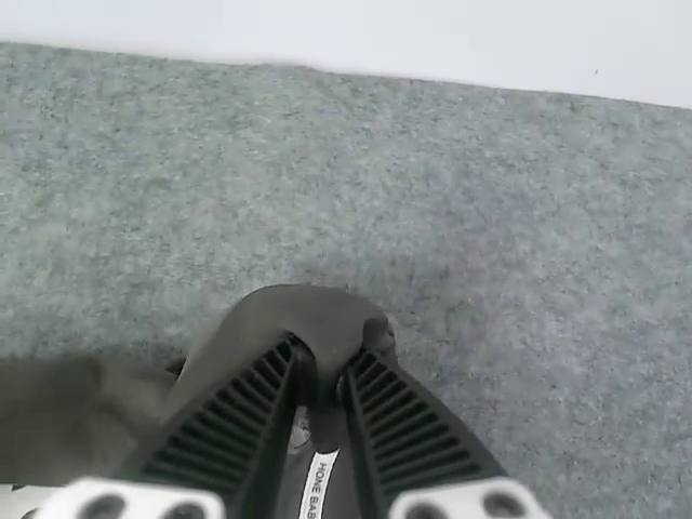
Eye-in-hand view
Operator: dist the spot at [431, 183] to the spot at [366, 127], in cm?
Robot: About 5.7 cm.
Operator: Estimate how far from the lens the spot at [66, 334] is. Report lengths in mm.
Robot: About 231 mm.
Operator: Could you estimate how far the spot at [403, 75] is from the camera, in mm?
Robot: About 345 mm.
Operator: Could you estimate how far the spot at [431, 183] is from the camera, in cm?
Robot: About 30.9 cm.
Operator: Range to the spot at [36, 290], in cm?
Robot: About 23.7 cm.
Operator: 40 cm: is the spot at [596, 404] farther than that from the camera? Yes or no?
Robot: No.
